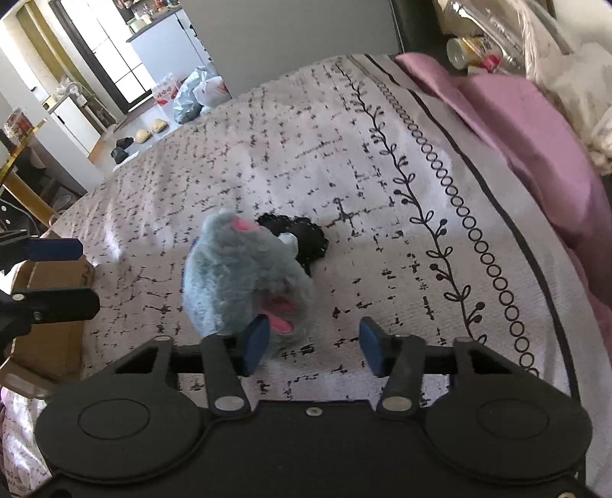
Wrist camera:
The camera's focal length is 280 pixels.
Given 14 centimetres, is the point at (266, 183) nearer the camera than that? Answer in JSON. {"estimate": false}
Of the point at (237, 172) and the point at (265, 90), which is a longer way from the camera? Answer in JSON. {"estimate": "point at (265, 90)"}
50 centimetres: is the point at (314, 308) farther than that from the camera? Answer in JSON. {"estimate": false}
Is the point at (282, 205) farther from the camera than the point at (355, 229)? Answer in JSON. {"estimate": true}
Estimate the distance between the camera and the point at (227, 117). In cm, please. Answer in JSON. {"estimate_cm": 40.9}
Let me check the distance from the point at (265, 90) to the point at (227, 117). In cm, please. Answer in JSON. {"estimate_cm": 7.9}
